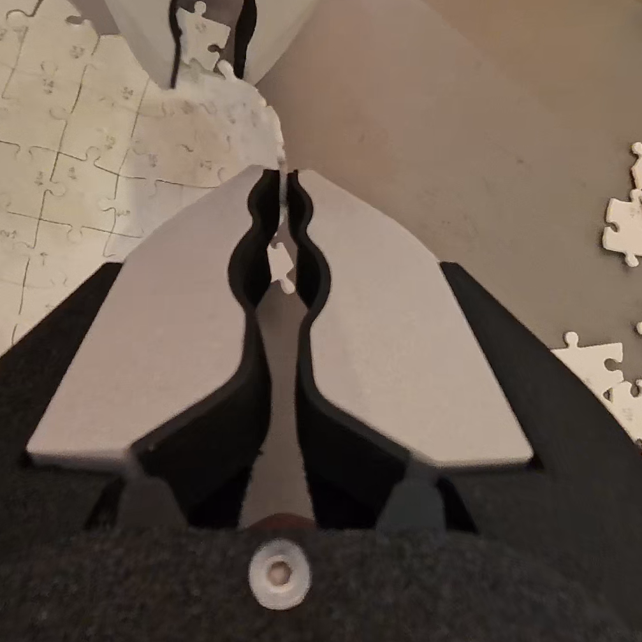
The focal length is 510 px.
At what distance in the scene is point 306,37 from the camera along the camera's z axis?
23.4 cm

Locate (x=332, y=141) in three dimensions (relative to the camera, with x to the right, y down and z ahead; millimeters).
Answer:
(6, -85, 232)

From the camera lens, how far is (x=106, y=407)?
7.0cm

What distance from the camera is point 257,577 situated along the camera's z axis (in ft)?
0.182

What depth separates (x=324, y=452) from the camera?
7.8 cm

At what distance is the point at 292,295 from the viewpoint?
8.76 inches

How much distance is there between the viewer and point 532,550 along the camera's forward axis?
62mm

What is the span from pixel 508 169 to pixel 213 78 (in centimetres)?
15.7

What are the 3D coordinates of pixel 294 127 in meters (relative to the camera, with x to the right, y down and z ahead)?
(-0.013, -0.092, 0.229)

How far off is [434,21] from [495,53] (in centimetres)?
3.6

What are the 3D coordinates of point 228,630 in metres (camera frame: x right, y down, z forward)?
(-0.008, 0.026, 0.051)

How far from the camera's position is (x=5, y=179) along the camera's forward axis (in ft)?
0.544

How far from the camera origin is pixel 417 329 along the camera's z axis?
0.084 meters

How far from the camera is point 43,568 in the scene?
0.053m
